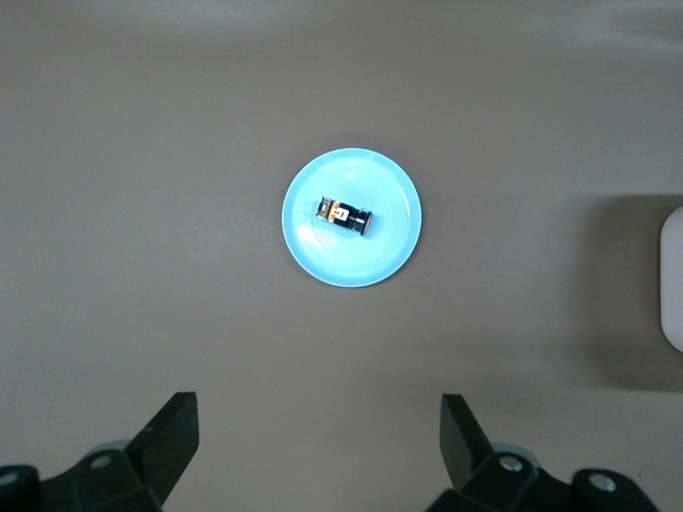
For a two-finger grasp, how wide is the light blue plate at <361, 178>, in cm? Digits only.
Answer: 18.7
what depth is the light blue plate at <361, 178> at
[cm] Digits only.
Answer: 56.4
